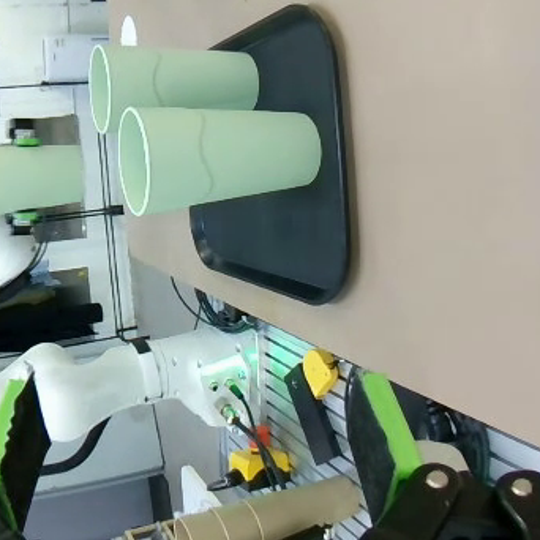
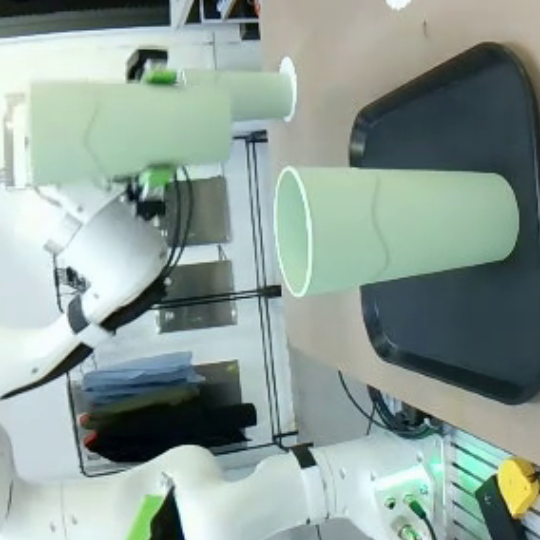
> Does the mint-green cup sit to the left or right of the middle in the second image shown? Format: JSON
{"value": "right"}
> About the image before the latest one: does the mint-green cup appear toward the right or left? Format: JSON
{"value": "left"}
